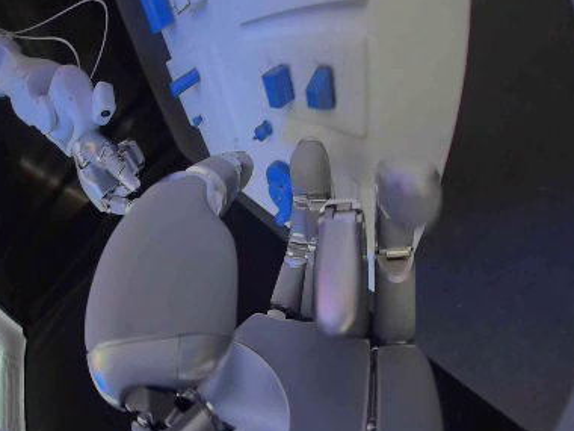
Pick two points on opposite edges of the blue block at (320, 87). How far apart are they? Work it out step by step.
True span ~ 2.2 cm
Endpoints: (320, 67), (320, 109)
Span in the image = 109 - 67 = 42 px
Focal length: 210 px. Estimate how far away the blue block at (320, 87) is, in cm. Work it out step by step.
Depth = focal length * true span / span in the image = 210 * 2.2 / 42 = 11.0 cm
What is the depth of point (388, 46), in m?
0.09
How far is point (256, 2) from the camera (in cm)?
12.1
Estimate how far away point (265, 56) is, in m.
0.15
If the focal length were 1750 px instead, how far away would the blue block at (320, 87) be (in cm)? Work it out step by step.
Depth = focal length * true span / span in the image = 1750 * 2.2 / 42 = 91.7 cm
